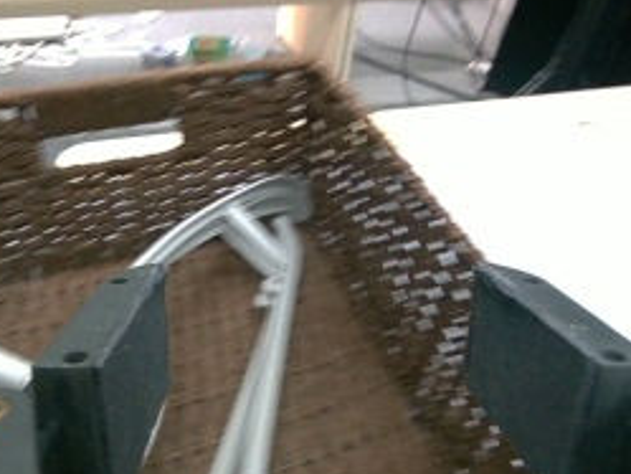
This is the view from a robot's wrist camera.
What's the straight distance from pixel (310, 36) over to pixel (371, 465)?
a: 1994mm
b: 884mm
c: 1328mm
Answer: a
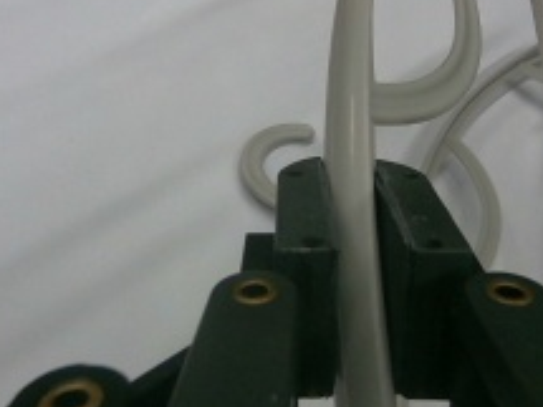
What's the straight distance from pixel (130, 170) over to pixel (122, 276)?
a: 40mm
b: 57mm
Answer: b
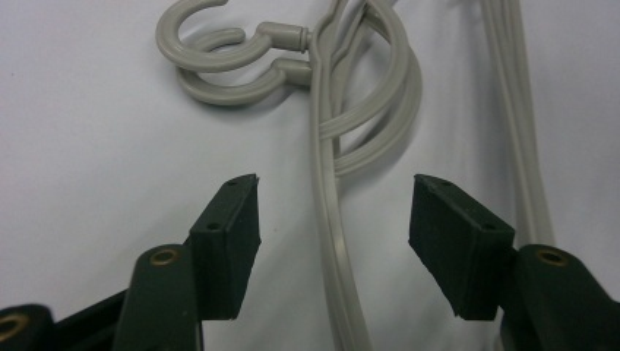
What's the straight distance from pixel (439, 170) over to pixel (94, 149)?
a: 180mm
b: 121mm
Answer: a
